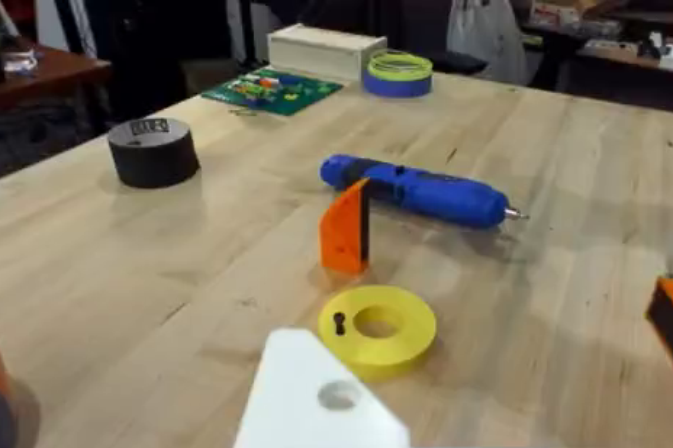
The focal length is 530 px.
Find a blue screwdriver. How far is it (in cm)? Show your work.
Pixel: (450, 197)
Edges: (320, 170), (525, 215)
Span in the image = √((525 - 320)² + (215 - 170)²) = 210 px
Real span ≈ 22.6 cm
Depth = focal length · real span / span in the image = 530 · 22.6 / 210 = 57.0 cm
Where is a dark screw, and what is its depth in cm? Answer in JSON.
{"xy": [338, 316], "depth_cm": 38.3}
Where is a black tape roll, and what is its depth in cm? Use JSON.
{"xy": [151, 142], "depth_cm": 57.2}
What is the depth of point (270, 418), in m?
0.12
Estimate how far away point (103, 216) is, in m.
0.53
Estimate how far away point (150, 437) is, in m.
0.33
